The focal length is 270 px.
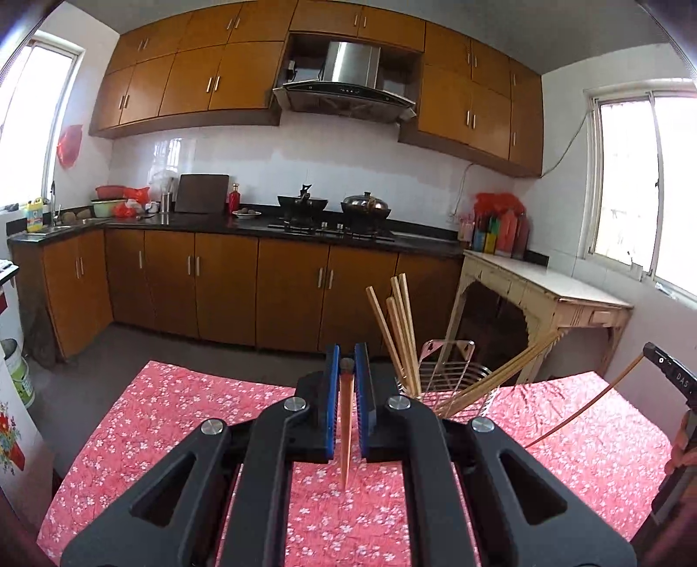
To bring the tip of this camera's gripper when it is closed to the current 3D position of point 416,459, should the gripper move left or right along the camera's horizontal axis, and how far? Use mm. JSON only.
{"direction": "right", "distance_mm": 17}

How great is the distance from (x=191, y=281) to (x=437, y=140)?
1735mm

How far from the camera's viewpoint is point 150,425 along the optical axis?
269mm

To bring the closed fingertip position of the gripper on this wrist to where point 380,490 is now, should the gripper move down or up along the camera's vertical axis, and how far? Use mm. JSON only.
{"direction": "down", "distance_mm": 225}

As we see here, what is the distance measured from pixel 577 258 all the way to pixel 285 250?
179.3 centimetres

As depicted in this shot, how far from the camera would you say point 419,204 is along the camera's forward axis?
1896mm

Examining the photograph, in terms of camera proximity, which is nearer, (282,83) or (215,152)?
(282,83)

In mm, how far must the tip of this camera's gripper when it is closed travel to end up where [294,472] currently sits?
261

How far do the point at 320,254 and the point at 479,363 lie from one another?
976mm

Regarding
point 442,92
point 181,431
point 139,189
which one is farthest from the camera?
point 139,189

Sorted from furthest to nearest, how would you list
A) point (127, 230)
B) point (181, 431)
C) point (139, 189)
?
point (139, 189) → point (127, 230) → point (181, 431)

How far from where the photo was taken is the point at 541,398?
1.498 ft

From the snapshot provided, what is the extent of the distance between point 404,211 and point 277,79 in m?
1.278

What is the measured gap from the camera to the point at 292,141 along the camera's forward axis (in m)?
1.670

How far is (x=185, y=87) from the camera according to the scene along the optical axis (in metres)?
1.133

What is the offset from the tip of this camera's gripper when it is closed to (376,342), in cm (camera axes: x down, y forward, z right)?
(31.7, 144.3, 16.9)

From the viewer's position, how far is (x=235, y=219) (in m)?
1.546

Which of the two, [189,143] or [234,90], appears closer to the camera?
[234,90]

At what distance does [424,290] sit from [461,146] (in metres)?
0.996

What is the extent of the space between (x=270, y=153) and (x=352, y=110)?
64.1 cm

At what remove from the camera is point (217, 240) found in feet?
4.199

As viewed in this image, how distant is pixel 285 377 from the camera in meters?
1.362

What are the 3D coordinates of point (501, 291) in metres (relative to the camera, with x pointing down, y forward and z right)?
(0.035, 1.047, 0.674)

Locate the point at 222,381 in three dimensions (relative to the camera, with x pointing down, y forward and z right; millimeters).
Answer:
(172, 415, -220)

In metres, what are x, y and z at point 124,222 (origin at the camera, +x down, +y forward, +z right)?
(-0.381, 1.212, -1.393)

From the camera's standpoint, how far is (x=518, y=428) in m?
0.371

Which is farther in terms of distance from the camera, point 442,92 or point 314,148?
point 314,148
